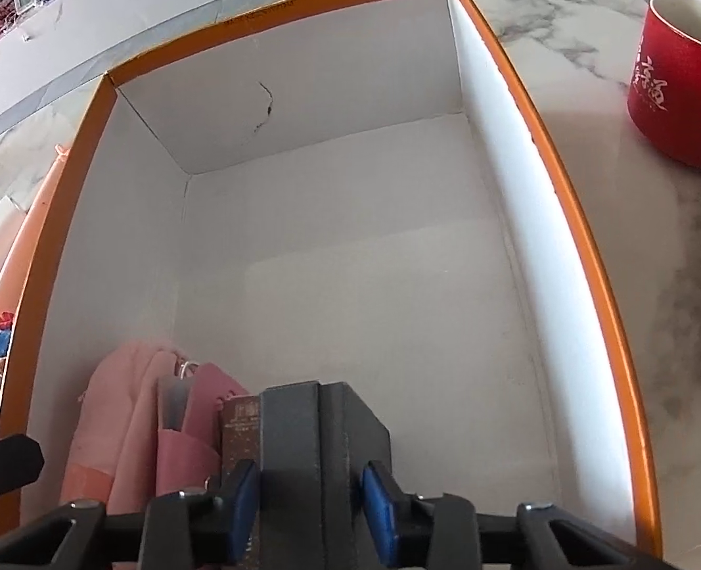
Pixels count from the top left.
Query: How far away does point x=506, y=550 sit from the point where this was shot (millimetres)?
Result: Point x=506, y=550 lies at roughly 80 millimetres from the camera.
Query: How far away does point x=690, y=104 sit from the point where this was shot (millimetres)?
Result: Point x=690, y=104 lies at roughly 220 millimetres from the camera.
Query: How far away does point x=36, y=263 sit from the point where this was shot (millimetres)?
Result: Point x=36, y=263 lies at roughly 191 millimetres from the camera.
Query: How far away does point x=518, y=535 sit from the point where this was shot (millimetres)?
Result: Point x=518, y=535 lies at roughly 78 millimetres from the camera.
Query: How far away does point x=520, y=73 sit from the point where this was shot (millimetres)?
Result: Point x=520, y=73 lies at roughly 339 millimetres from the camera.
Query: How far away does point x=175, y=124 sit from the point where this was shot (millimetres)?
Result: Point x=175, y=124 lies at roughly 310 millimetres from the camera.
